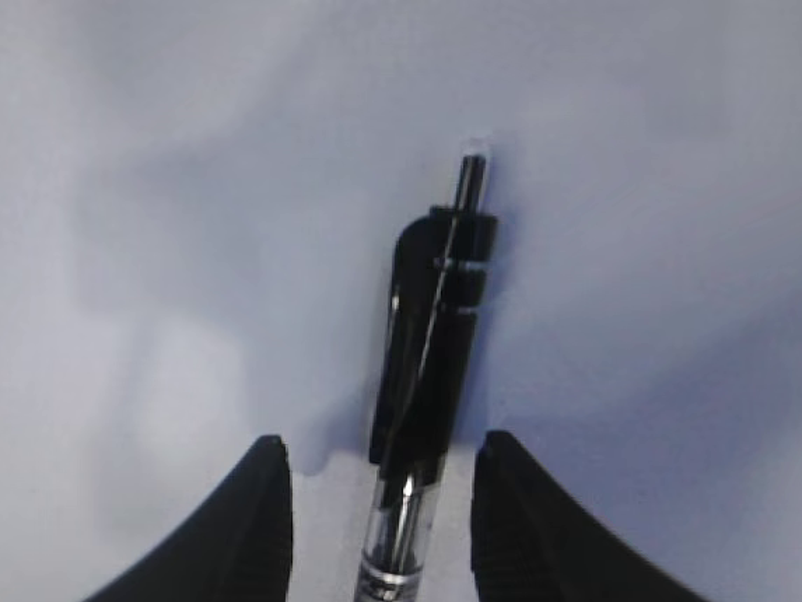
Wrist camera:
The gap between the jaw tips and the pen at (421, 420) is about 1 cm.
